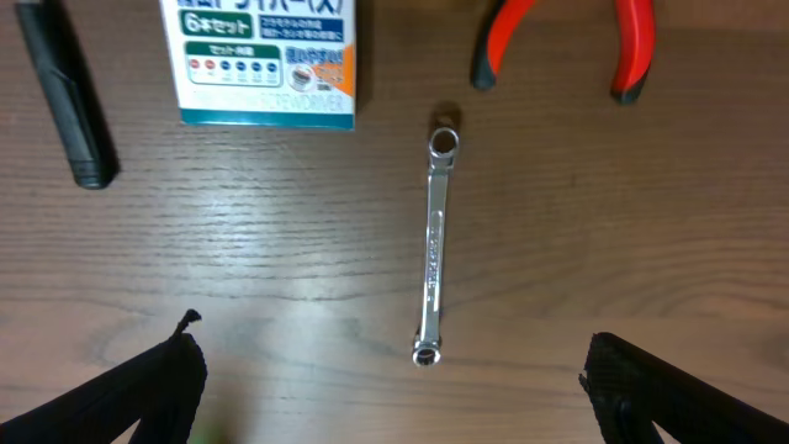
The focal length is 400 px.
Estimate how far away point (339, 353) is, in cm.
27.2
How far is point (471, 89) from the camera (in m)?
0.196
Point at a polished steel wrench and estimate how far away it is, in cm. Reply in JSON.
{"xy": [445, 141], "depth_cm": 20.0}
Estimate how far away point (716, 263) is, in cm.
25.5
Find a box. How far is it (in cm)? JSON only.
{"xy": [261, 51], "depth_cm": 16.1}
